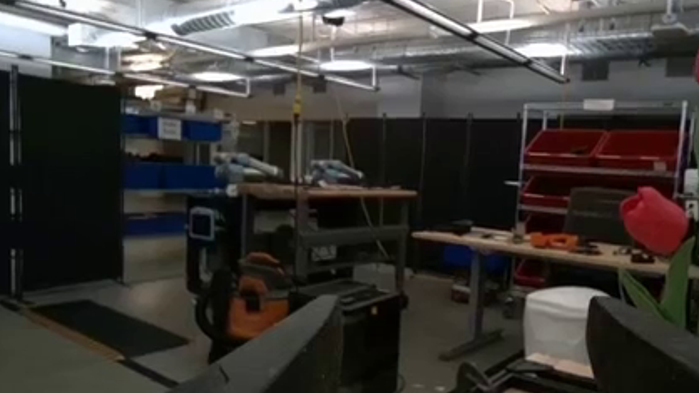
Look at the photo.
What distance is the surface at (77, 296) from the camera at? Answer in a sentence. The depth is 4.48 m.
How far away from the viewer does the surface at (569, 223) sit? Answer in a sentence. I'd say 3.26 m.
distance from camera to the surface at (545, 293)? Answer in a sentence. Its depth is about 2.37 m.
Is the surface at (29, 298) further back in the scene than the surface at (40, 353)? Yes.
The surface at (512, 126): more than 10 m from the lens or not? No.
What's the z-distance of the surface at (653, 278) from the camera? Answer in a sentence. The surface at (653, 278) sits about 2.53 m away.
